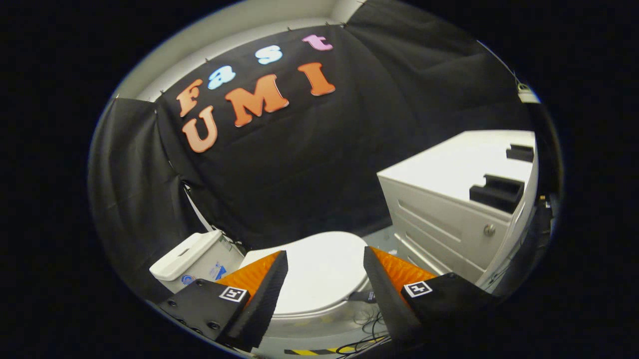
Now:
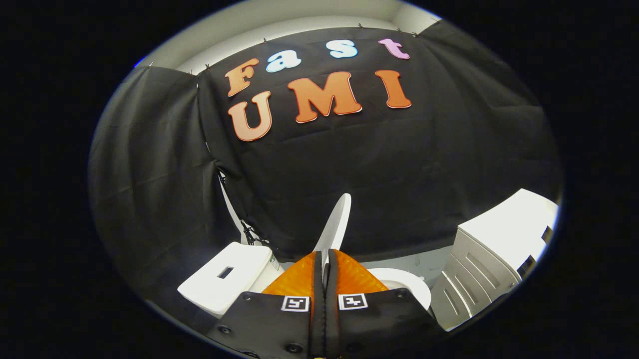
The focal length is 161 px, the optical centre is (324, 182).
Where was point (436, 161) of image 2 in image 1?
[369, 134]
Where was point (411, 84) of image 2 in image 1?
[333, 70]
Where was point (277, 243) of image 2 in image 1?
[250, 243]
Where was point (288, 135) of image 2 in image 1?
[232, 139]
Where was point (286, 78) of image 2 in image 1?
[225, 91]
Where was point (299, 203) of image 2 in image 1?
[255, 197]
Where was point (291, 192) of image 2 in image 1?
[246, 188]
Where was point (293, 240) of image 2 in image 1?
[261, 236]
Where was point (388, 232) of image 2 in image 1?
[343, 210]
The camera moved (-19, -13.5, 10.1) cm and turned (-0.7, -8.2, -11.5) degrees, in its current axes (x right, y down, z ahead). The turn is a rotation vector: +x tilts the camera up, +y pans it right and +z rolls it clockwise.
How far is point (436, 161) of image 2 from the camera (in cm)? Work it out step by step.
In image 1: (369, 134)
Lens distortion: too large to triangulate
Depth ≈ 77.1 cm
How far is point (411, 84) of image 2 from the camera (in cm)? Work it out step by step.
In image 1: (333, 70)
Lens distortion: too large to triangulate
Depth ≈ 64.9 cm
